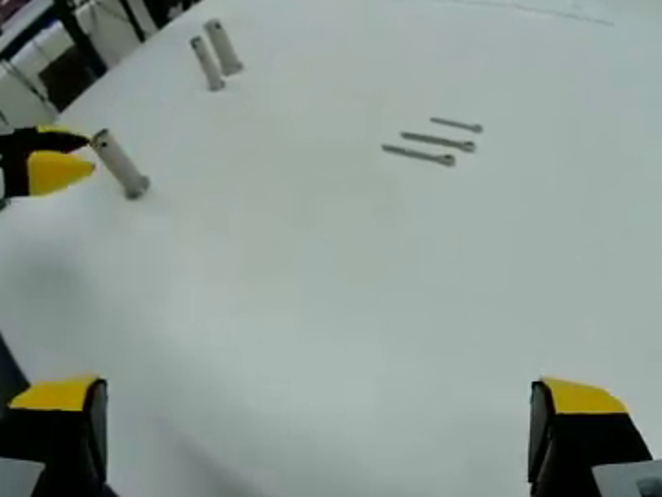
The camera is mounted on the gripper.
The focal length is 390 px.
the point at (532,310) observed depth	17.5 centimeters
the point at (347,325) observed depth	19.6 centimeters
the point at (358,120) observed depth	29.0 centimeters
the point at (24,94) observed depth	134.4 centimeters
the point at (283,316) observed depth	20.6 centimeters
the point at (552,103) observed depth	25.3 centimeters
